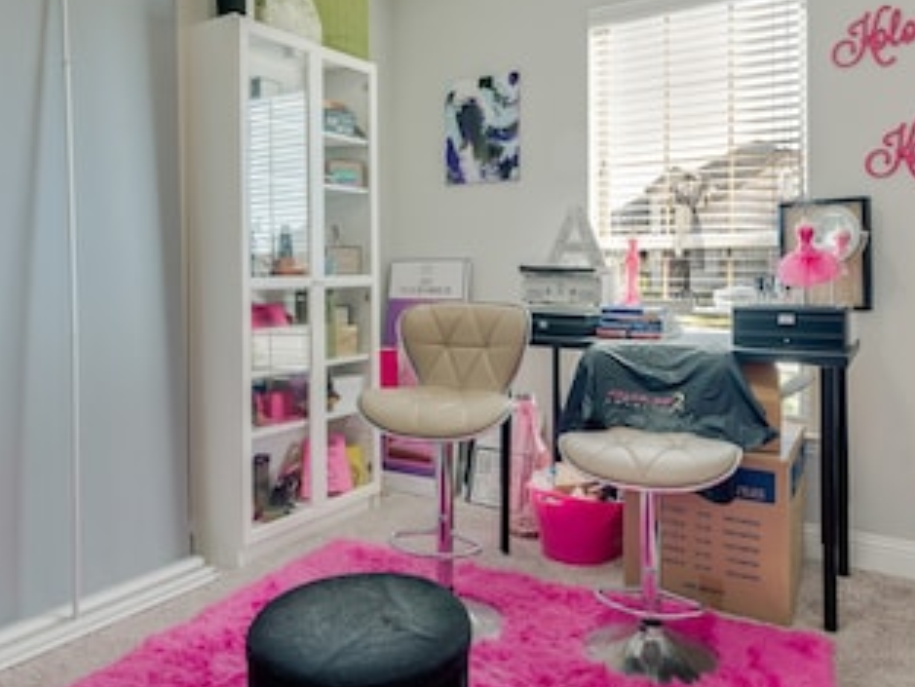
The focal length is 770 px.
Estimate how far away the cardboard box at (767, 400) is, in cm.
252.7
